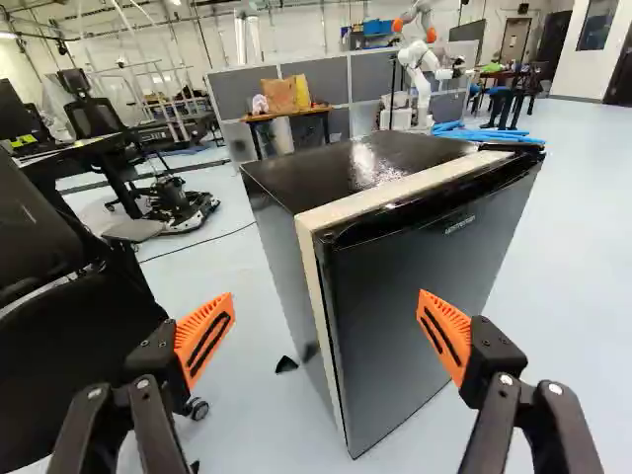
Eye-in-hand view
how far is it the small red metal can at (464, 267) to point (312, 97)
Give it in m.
no small red metal can in view
In this picture, how far from the camera is point (324, 137) in m?
2.97
Tell me how far it is between point (233, 130) and point (251, 348). Give it in m.
2.97
Depth estimate for the pale strip at (395, 189), please. Give it in m.
0.33
